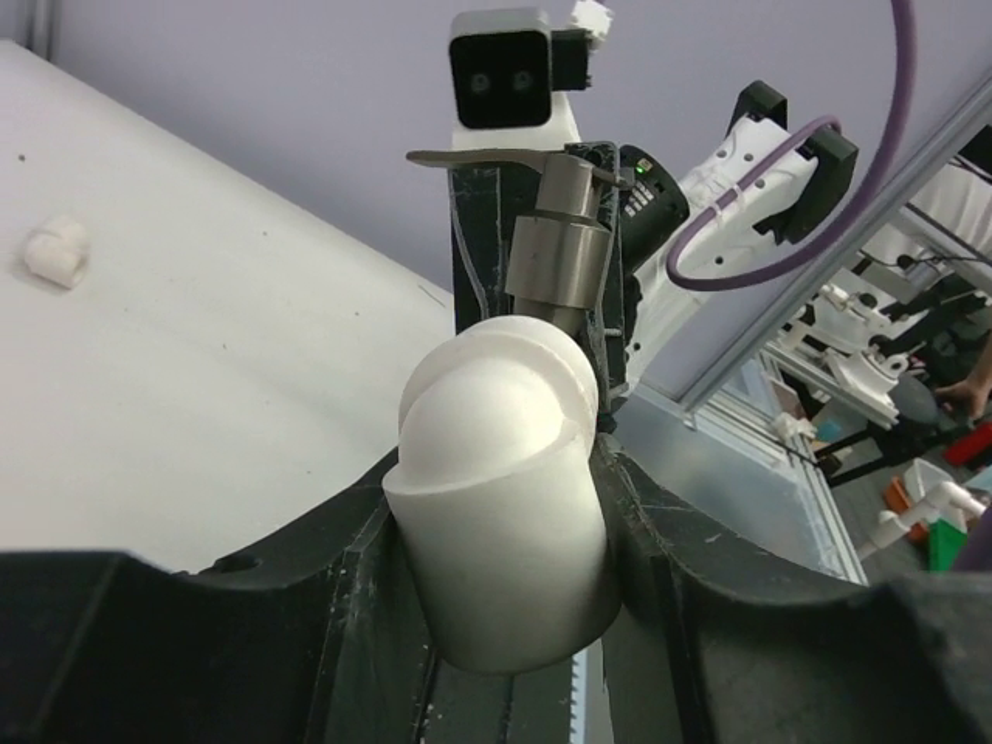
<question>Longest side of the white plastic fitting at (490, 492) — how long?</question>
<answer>0.064 metres</answer>
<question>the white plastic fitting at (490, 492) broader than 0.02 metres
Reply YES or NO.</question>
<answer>YES</answer>
